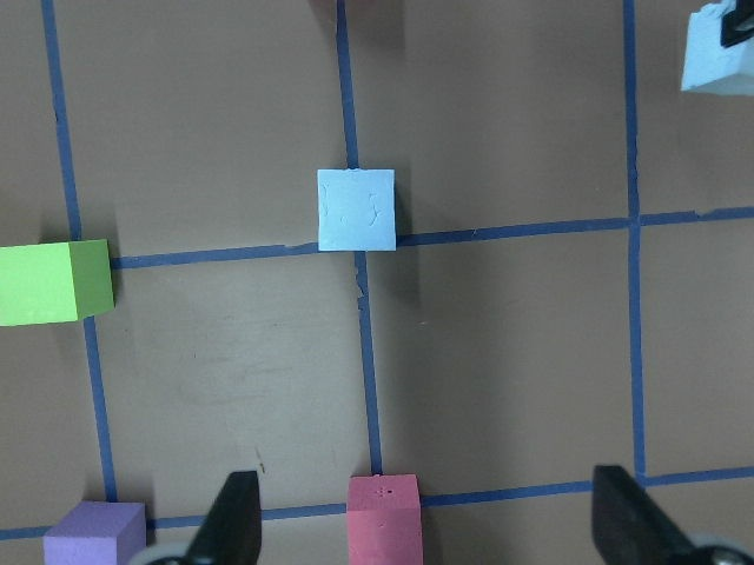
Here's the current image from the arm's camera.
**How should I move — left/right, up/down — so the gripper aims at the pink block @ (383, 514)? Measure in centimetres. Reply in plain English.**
1.2 cm to the left and 15.7 cm down in the end effector's frame.

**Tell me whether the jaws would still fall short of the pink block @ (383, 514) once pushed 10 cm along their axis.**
yes

